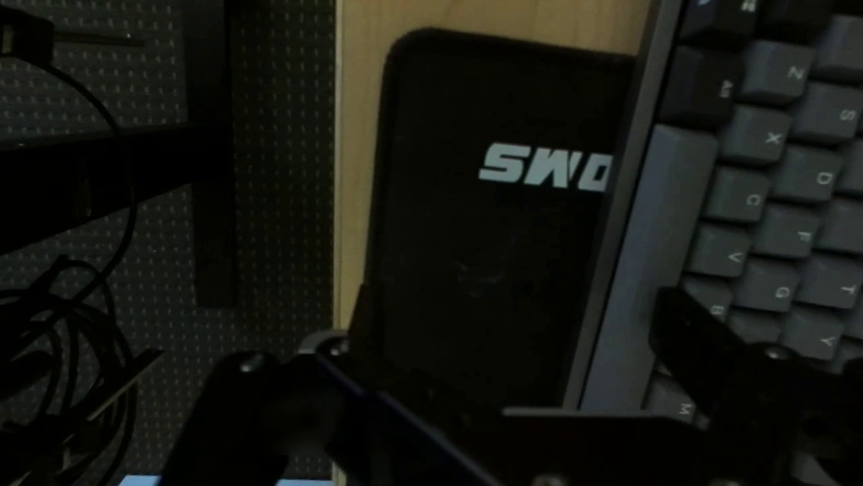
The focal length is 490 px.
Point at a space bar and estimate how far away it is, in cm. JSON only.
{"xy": [650, 264], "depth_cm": 16.6}
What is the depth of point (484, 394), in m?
0.208
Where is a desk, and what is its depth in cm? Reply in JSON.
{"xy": [357, 135], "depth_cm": 18.0}
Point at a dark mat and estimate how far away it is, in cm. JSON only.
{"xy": [479, 236], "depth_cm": 18.9}
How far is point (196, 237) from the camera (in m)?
0.938
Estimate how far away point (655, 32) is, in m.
0.157
